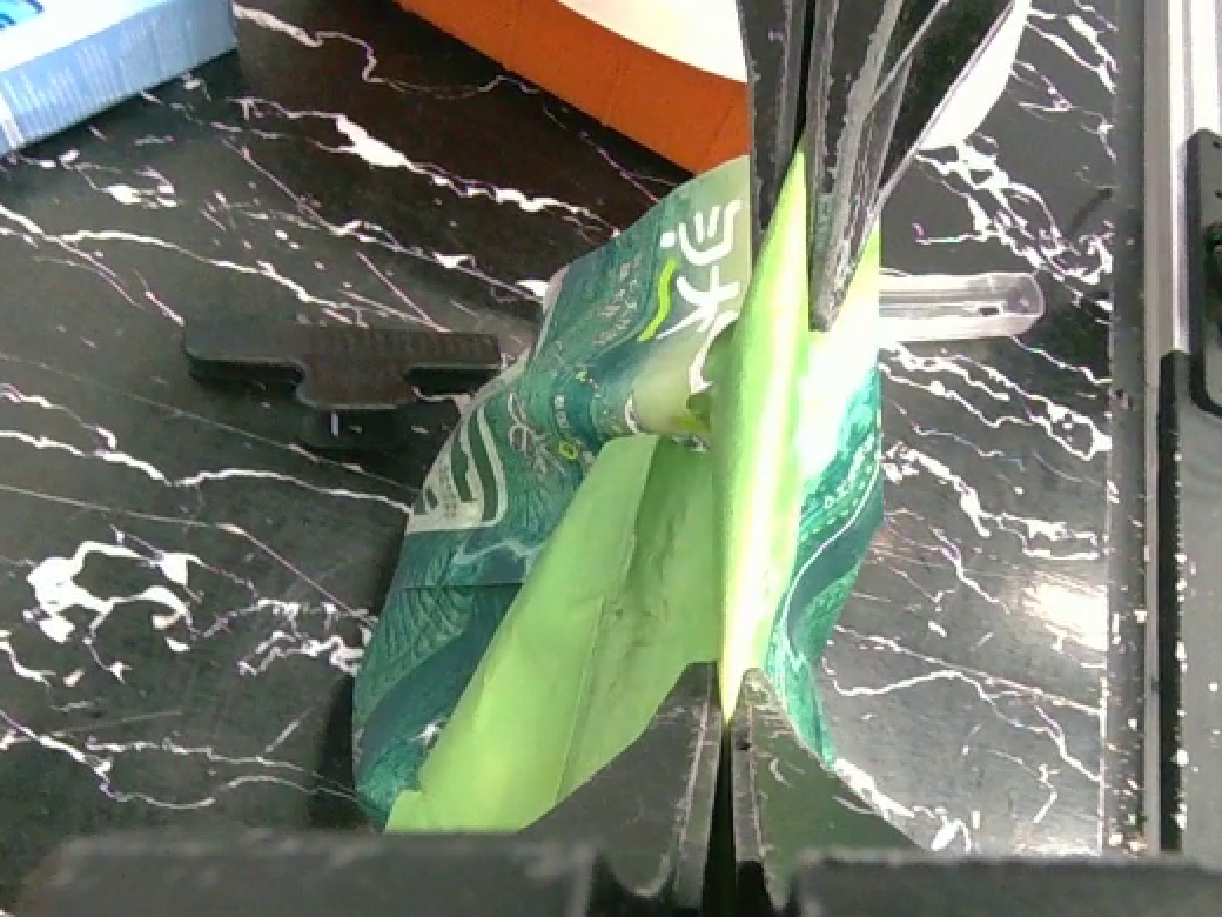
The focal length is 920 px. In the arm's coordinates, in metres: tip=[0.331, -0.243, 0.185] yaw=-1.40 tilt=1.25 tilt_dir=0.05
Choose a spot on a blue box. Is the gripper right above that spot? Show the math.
Blue box: pixel (62, 59)
Going straight down, the gripper lands at: (724, 691)
Error right in the image: about -0.172 m
Error up in the image: about 0.210 m
Image right, in the arm's axes = (cos(yaw), sin(yaw)) = (cos(-1.40), sin(-1.40)) = (0.170, -0.985)
Image up, in the arm's axes = (-sin(yaw), cos(yaw)) = (0.985, 0.170)
Move = error right * image right + error up * image up = -0.172 * (0.170, -0.985) + 0.210 * (0.985, 0.170) = (0.178, 0.205) m
New position = tip + move = (0.331, -0.243) + (0.178, 0.205) = (0.509, -0.038) m
Distance to move = sqrt(0.178^2 + 0.205^2) = 0.271 m
Lined up (within 0.02 m)? 0.271 >= 0.02, so no
